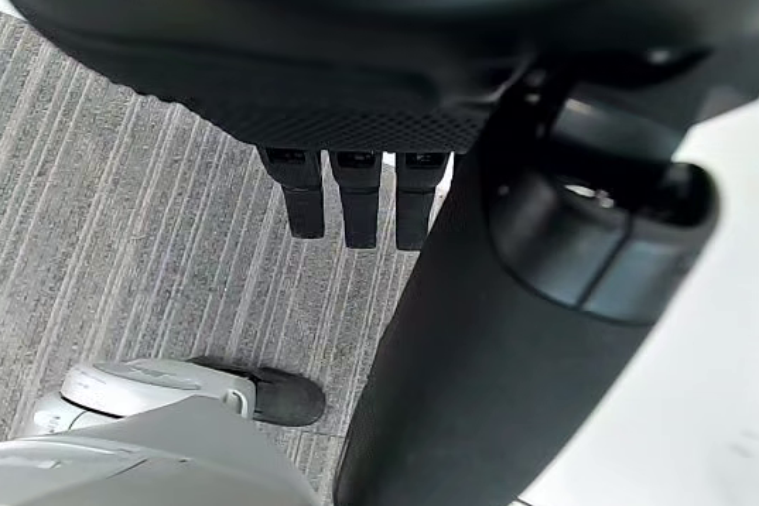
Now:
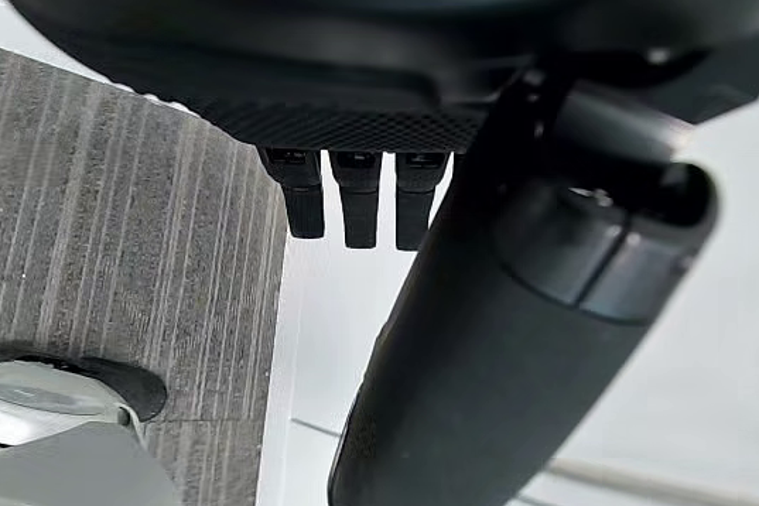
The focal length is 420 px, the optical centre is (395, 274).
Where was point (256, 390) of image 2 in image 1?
hidden
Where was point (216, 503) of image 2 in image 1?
out of view
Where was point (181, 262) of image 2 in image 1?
[345, 287]
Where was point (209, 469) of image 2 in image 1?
hidden
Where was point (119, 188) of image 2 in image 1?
hidden
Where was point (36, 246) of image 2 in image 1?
[236, 264]
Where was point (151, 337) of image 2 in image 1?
[314, 353]
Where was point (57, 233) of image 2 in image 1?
[253, 254]
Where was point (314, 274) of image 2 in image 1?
hidden
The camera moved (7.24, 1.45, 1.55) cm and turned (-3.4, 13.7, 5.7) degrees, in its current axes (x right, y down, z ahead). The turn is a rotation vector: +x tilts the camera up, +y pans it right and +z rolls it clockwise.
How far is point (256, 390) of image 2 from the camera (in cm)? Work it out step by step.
Match in image 1: hidden, so can't triangulate
Depth by eye ≈ 62.2 cm
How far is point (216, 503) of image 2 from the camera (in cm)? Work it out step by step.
Match in image 1: out of view, so can't triangulate
Depth by eye ≈ 57.6 cm
